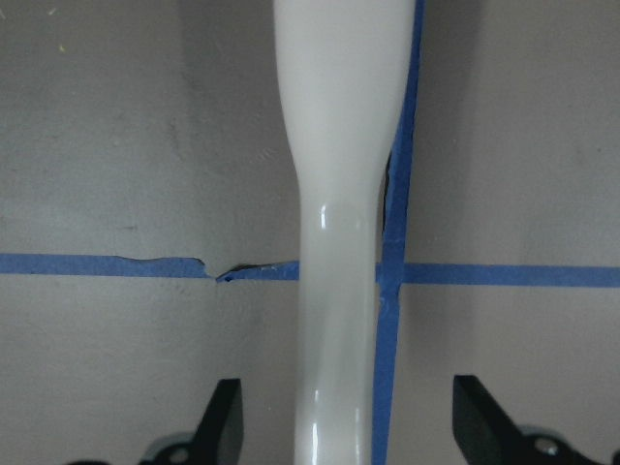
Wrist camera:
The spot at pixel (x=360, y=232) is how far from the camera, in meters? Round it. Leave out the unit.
0.13
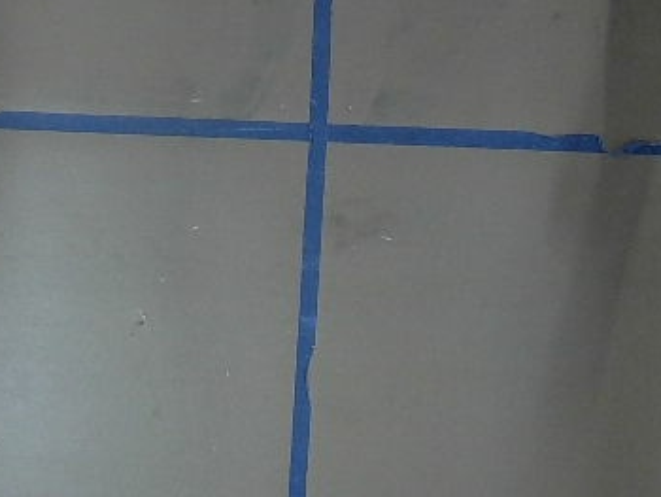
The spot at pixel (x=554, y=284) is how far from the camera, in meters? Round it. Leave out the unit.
0.50
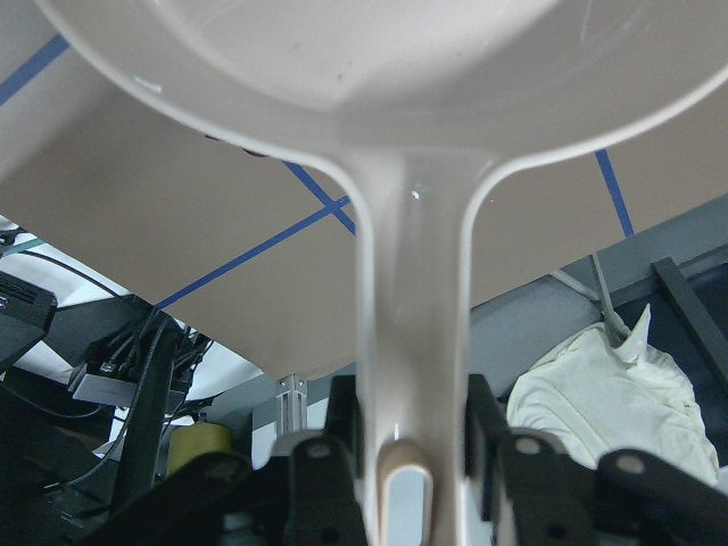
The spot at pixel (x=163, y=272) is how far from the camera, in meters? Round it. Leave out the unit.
0.54
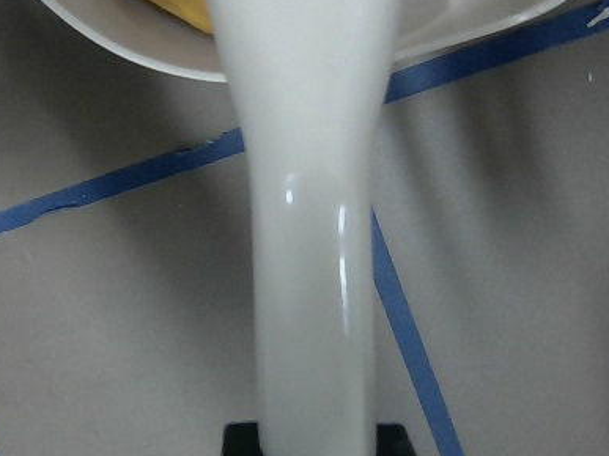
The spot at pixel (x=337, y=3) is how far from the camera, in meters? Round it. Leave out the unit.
0.13
